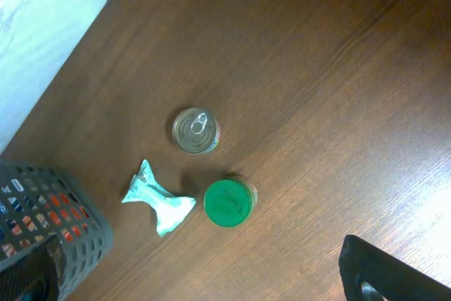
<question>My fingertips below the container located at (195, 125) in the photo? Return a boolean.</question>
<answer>True</answer>
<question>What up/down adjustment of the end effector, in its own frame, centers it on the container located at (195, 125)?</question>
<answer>Down: 3.0 inches</answer>
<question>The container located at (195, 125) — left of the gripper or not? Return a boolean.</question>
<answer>True</answer>
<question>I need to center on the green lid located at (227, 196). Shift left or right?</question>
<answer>right</answer>
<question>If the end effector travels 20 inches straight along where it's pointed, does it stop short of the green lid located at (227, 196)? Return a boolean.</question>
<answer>False</answer>
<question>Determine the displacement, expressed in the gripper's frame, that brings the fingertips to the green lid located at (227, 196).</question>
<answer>Right: 1.2 inches / down: 5.6 inches / forward: 9.5 inches</answer>
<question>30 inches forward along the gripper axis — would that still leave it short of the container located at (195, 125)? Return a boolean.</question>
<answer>False</answer>
